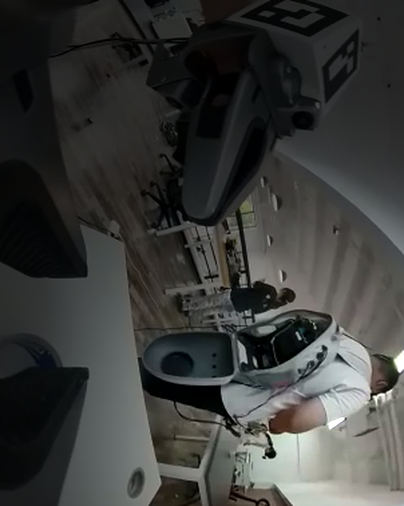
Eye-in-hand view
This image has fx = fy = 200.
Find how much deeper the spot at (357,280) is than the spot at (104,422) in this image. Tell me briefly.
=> 323 centimeters, approximately.
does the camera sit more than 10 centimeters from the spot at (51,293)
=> Yes.
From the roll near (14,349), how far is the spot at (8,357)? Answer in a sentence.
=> I'd say 1 centimeter.
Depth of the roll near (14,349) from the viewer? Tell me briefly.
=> Looks like 15 centimeters.
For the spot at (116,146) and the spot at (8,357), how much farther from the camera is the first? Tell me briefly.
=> Just about 177 centimeters.
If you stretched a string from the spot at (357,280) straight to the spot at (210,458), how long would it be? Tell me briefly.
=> Looks like 408 centimeters.
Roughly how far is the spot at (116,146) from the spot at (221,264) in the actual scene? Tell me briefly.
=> Roughly 161 centimeters.
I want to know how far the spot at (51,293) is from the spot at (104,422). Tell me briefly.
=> Around 23 centimeters.
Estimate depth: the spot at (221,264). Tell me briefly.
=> About 224 centimeters.
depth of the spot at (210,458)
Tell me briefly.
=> 73 centimeters.
